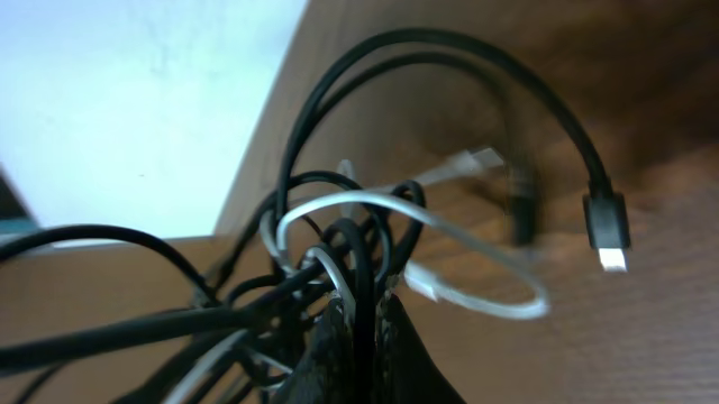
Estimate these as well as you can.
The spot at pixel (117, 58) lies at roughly 42.1 cm from the camera.
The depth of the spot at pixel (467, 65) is 21.8 cm.
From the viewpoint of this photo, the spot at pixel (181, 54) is 43.7 cm away.
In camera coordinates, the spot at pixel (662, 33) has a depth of 13.7 cm.
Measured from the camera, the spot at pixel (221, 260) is 88.3 cm away.
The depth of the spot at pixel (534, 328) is 18.6 cm.
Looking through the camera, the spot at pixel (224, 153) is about 65.6 cm away.
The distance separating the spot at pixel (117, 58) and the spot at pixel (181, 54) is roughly 7.0 cm.
